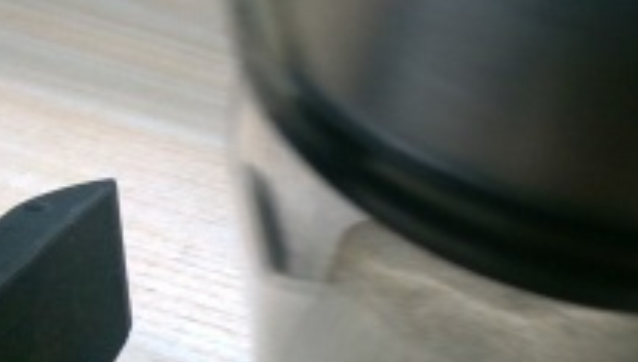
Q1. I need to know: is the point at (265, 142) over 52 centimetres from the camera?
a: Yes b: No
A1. b

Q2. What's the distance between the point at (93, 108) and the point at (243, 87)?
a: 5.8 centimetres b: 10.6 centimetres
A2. a

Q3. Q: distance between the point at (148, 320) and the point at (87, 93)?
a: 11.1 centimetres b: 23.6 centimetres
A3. a

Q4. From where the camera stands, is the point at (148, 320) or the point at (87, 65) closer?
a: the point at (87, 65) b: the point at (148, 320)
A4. b

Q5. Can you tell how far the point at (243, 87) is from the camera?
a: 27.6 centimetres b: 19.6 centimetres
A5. a

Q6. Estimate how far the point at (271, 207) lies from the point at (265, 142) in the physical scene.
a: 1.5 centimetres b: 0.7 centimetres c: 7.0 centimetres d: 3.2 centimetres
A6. d

